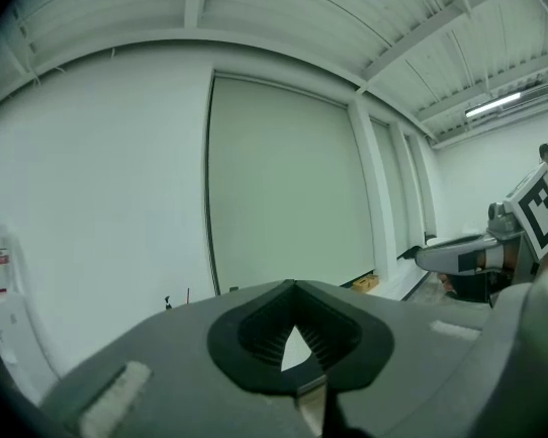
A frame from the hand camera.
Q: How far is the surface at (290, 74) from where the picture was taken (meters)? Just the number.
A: 1.05
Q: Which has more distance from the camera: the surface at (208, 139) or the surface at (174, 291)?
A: surface at (208, 139)
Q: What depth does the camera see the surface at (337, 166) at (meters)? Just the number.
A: 1.30
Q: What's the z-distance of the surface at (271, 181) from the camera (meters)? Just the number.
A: 1.09
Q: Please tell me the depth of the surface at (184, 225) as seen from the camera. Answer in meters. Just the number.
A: 0.74
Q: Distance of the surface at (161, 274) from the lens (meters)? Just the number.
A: 0.68
